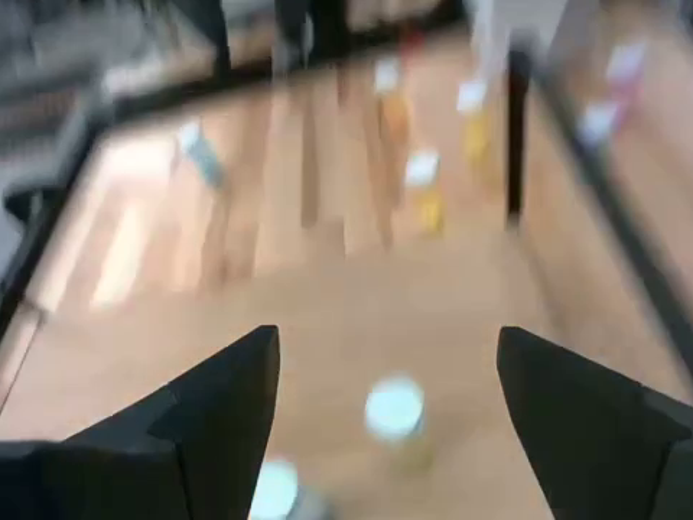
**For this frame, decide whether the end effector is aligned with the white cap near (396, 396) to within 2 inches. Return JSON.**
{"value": false}

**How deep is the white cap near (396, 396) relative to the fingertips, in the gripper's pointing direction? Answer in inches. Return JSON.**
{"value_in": 3.2}

